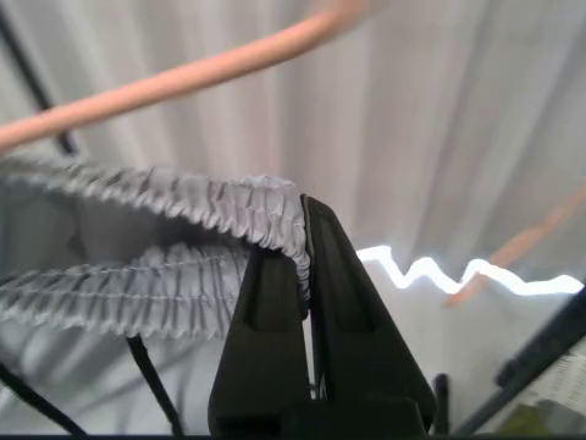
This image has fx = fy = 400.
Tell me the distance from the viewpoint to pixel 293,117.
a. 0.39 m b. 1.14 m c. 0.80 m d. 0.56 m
b
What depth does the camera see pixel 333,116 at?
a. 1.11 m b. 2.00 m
a
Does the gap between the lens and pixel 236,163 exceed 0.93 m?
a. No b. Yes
b
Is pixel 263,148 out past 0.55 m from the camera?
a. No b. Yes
b
